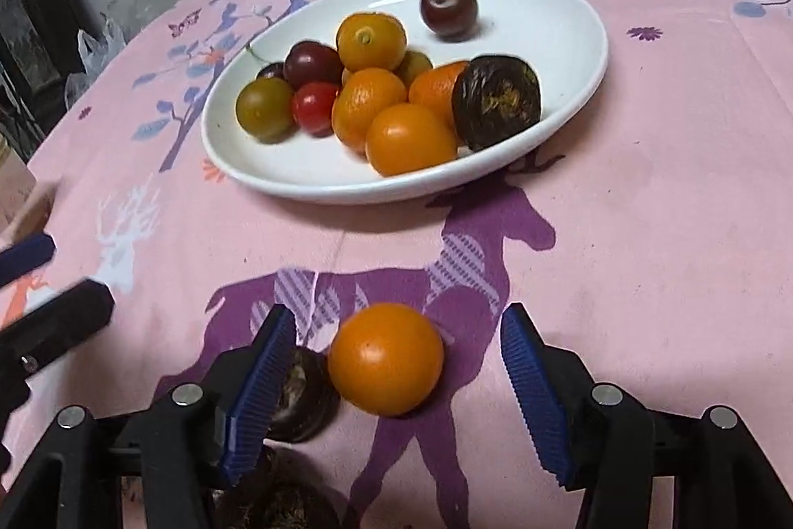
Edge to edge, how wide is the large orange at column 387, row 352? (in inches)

1.4

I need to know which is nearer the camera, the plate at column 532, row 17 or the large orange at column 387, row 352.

large orange

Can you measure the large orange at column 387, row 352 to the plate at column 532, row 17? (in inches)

9.7

